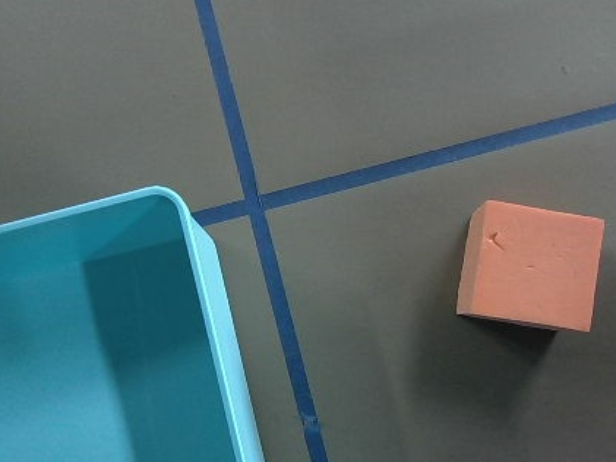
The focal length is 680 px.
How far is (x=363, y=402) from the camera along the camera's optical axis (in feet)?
1.311

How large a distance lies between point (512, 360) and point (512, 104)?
156mm

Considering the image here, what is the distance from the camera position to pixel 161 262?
16.33 inches

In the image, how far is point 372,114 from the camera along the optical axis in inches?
16.45

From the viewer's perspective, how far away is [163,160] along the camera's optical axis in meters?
0.423

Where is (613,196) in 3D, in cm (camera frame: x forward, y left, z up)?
(40.3, -18.6, 2.1)

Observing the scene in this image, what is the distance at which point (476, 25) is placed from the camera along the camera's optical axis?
42.0 cm

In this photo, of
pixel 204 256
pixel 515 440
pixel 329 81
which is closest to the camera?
pixel 204 256

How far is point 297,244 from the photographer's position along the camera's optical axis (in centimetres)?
41.2

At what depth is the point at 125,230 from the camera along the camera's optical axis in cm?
36.7

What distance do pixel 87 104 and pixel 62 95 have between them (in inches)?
0.64

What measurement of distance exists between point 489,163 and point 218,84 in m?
0.173

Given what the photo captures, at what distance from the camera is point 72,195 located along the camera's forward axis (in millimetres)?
424

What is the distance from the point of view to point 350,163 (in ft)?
1.363

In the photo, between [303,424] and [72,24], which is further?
[72,24]

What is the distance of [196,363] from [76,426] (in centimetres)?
7.9

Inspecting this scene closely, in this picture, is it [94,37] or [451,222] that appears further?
[94,37]

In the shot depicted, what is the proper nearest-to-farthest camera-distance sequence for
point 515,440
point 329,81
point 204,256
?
point 204,256
point 515,440
point 329,81

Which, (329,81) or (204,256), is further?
(329,81)

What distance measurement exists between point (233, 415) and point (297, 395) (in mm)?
103

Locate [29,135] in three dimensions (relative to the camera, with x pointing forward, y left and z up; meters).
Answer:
(0.430, 0.169, 0.058)

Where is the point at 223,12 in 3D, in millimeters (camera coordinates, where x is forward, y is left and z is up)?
(431, 52, 135)

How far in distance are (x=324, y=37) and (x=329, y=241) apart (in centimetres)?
12.7
